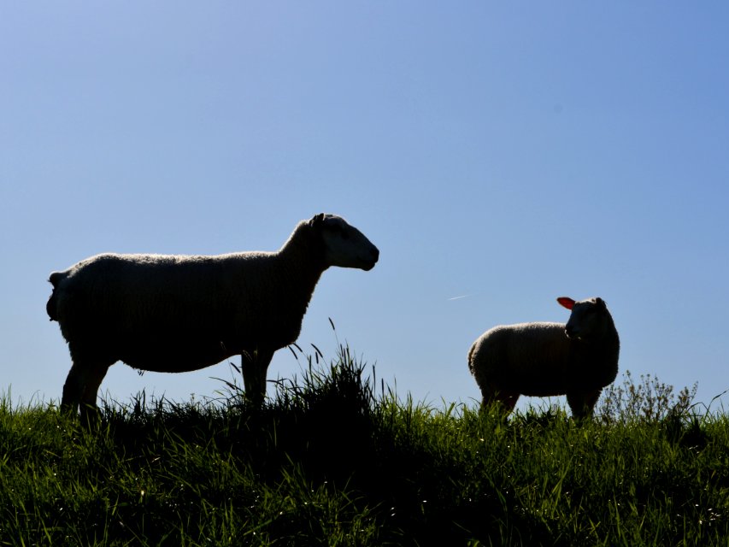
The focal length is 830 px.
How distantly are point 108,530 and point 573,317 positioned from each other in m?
7.23

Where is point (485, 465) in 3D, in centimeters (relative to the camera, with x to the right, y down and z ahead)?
(86, 137, 589)

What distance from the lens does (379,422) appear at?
6.34 m

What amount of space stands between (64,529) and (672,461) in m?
4.36

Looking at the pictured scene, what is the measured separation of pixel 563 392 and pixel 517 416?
14.4 ft

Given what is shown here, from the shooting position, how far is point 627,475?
609 cm

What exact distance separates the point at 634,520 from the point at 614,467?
24.6 inches

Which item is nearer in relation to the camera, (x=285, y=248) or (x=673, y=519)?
(x=673, y=519)

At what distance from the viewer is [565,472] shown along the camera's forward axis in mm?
5840

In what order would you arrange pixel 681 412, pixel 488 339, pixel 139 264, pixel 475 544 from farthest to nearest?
1. pixel 488 339
2. pixel 139 264
3. pixel 681 412
4. pixel 475 544

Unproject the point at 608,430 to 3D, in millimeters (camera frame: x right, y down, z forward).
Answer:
(2103, 1354, 7137)

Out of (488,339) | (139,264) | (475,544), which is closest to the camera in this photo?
(475,544)

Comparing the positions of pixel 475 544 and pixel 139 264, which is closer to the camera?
pixel 475 544

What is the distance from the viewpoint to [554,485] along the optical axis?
5.79 meters

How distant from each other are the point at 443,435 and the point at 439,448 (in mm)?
259

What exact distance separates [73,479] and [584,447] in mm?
3905

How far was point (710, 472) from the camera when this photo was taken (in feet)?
21.3

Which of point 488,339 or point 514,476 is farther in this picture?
point 488,339

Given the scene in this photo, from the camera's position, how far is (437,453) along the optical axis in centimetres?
609

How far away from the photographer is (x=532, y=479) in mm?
5837

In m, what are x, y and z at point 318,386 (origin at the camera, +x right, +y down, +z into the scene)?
(-0.36, 0.88, 6.42)

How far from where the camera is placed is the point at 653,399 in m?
10.7

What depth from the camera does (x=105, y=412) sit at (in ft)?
23.3
